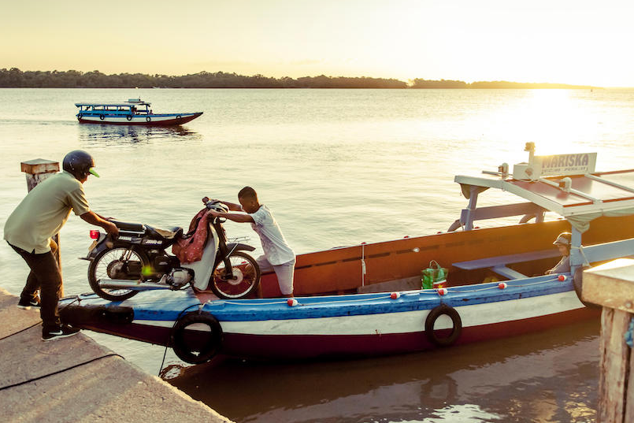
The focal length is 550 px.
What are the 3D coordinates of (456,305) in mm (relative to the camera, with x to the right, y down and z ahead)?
(1900, 1277, 7691)

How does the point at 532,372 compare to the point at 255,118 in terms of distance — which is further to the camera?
the point at 255,118

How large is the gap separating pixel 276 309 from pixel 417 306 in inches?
76.2

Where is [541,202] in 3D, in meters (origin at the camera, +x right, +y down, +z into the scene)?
(3.20, -0.14, 8.04)

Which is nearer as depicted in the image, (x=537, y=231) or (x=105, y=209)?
(x=537, y=231)

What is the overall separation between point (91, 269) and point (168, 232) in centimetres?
110

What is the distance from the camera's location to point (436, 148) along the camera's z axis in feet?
137

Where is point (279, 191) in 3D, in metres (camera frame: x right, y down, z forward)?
(-1.60, -0.89, 23.62)

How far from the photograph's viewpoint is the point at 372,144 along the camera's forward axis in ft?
143

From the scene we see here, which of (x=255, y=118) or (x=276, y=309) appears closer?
(x=276, y=309)

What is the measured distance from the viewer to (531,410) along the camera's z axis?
710 centimetres

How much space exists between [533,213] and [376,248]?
3644 mm

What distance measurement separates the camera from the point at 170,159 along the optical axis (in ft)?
110

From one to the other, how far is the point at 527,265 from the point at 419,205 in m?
10.4

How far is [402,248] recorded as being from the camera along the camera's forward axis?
29.8ft

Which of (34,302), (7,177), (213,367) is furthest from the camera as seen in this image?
(7,177)

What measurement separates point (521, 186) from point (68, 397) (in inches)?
267

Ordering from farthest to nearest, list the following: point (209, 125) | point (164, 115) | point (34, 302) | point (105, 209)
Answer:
1. point (209, 125)
2. point (164, 115)
3. point (105, 209)
4. point (34, 302)

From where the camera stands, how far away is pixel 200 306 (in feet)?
21.8

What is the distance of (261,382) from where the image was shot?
7204 mm

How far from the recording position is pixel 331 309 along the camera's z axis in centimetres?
701

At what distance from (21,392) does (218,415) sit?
173cm

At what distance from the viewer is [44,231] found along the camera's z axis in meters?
5.32
